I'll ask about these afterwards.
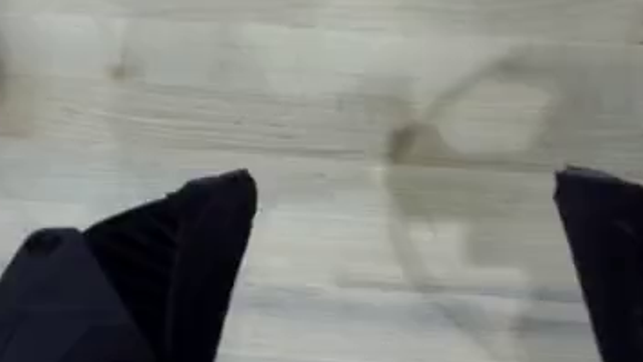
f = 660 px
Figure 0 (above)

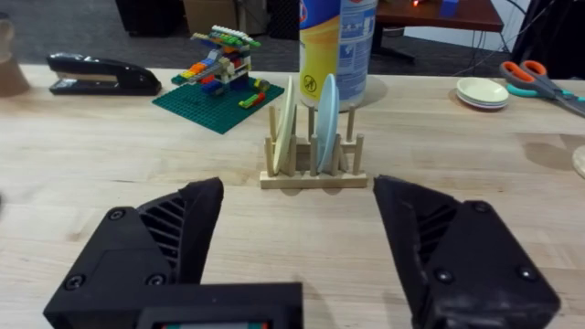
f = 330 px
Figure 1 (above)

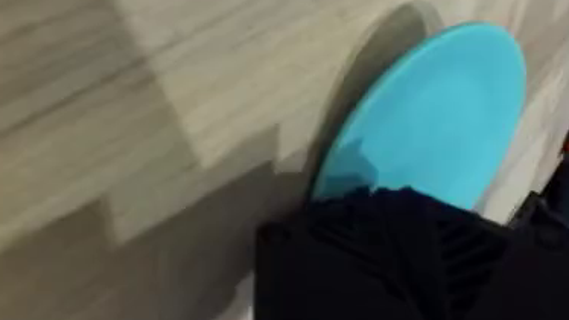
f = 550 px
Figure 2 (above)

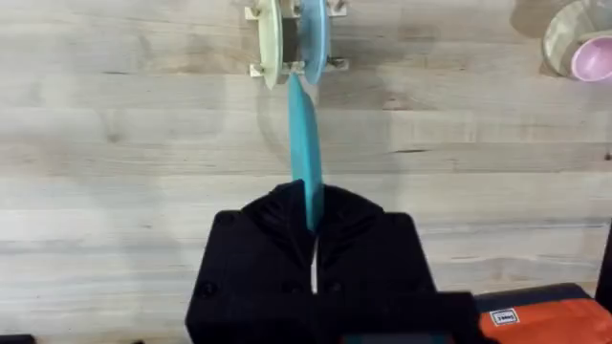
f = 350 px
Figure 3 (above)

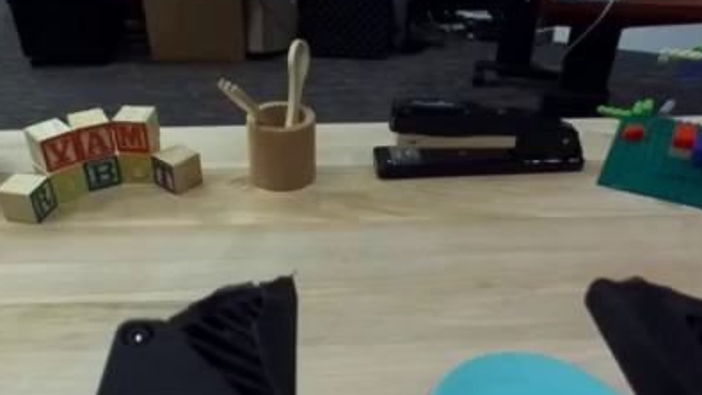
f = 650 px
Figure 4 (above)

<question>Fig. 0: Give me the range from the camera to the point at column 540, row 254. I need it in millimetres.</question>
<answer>447</answer>
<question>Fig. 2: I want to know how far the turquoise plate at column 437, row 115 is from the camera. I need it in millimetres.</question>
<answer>206</answer>
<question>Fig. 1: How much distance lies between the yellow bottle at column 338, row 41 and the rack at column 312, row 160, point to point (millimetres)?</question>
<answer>179</answer>
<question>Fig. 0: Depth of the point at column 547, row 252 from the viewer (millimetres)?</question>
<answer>446</answer>
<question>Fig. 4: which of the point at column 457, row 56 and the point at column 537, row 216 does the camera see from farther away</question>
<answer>point at column 457, row 56</answer>
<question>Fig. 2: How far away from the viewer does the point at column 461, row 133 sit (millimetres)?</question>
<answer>219</answer>
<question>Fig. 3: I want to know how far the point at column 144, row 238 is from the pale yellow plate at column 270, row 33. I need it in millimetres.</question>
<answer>336</answer>
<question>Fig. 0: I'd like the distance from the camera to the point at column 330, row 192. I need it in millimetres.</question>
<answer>472</answer>
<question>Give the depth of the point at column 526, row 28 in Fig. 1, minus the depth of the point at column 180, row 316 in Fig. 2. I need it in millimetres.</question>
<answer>1925</answer>
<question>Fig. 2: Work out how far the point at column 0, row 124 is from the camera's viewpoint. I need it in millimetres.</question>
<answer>87</answer>
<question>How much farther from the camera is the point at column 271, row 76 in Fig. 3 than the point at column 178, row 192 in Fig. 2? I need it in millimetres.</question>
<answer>262</answer>
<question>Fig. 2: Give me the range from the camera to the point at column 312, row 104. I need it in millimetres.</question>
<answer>172</answer>
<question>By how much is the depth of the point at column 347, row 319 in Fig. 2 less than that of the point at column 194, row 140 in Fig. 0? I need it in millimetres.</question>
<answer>355</answer>
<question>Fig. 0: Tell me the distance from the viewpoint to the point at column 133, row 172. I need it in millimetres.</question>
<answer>499</answer>
